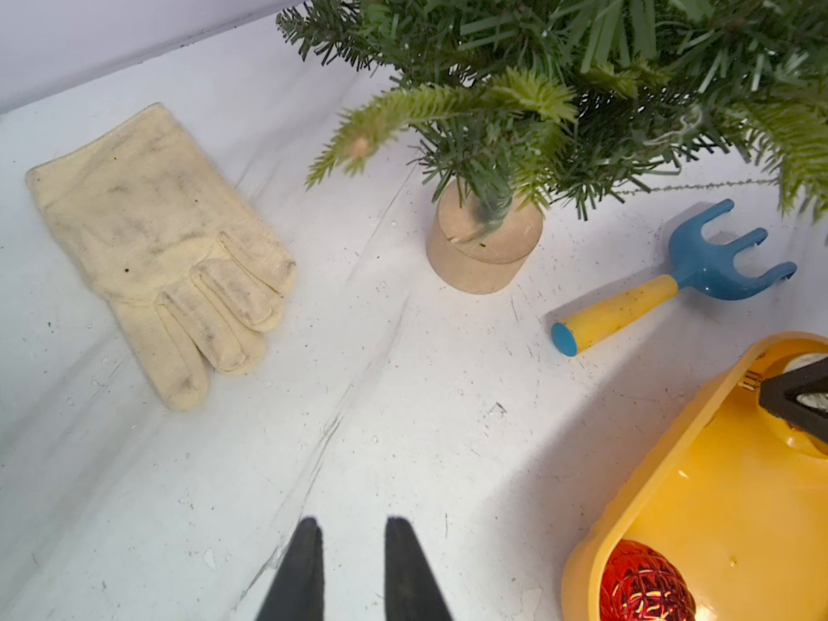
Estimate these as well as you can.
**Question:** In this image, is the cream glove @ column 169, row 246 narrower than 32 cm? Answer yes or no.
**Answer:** Yes.

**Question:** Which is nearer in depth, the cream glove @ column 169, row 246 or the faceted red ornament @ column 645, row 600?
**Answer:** faceted red ornament

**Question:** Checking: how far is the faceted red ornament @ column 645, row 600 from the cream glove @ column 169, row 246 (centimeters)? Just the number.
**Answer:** 38.0

